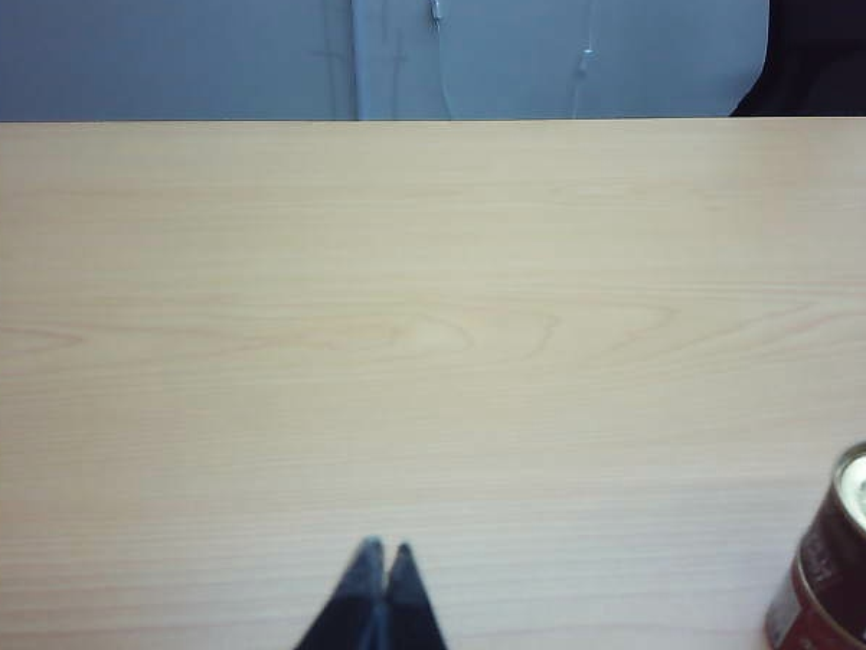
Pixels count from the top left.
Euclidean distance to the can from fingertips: 163 mm
